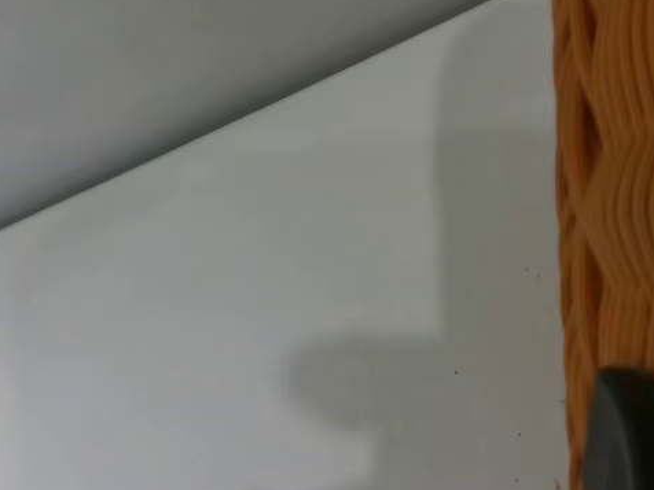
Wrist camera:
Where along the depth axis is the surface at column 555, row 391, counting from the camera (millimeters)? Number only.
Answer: 321
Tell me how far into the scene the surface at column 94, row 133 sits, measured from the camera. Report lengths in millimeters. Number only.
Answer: 339
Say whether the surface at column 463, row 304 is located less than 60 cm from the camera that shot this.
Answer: yep
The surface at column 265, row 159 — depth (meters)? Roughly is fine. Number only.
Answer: 0.36
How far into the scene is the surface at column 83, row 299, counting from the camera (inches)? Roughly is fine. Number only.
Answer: 14
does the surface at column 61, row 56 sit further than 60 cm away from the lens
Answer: nope
